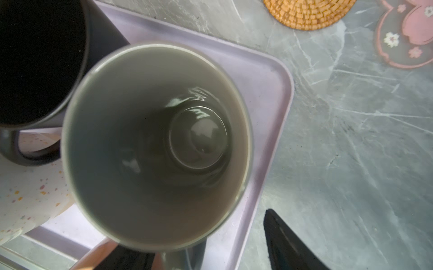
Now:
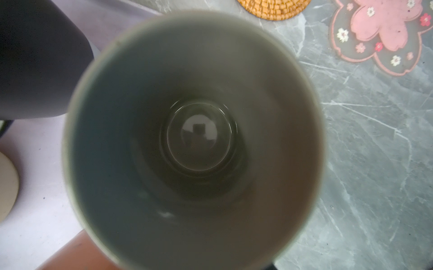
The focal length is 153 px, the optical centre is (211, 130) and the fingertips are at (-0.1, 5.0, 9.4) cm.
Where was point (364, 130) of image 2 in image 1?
[419, 145]
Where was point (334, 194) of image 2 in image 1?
[378, 214]
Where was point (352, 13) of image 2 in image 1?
[404, 15]
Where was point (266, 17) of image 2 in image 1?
[300, 28]
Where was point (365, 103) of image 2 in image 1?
[421, 114]
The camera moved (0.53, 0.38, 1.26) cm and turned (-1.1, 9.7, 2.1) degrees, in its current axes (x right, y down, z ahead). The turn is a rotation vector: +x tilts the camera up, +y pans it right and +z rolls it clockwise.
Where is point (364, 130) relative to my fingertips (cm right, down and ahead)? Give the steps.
Same point in image 1: (419, 145)
Lens distortion: small
Corrected for the turn = (419, 145) rotated by (1.1, -9.7, -2.1) degrees = (359, 134)
Parallax in x = 359 − 364 = -5 px, too small to triangulate
Estimated depth ≈ 18.1 cm
Right of the camera = (x − centre x) × depth / focal length = (364 − 211) × 18.1 / 153 = 18.1 cm
Down from the camera = (y − centre y) × depth / focal length = (130 − 130) × 18.1 / 153 = 0.0 cm
From the fingertips = (right, down, depth) − fingertips = (18.1, 0.0, 18.1) − (-0.1, 5.0, 9.4) = (18.2, -5.0, 8.7) cm
Would the fingertips close on that exact spot? no
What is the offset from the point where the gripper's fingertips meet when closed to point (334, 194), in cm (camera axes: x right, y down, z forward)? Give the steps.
Same point in image 1: (378, 214)
Lens distortion: small
Corrected for the turn = (378, 214) rotated by (1.1, -9.7, -2.1) degrees = (331, 194)
Parallax in x = 331 − 334 = -3 px, too small to triangulate
Estimated depth ≈ 17.8 cm
Right of the camera ≈ 14.5 cm
Down from the camera ≈ 7.0 cm
From the fingertips = (right, down, depth) − fingertips = (14.5, 7.0, 17.8) − (-0.1, 5.0, 9.4) = (14.6, 2.0, 8.4) cm
Would the fingertips close on that exact spot? no
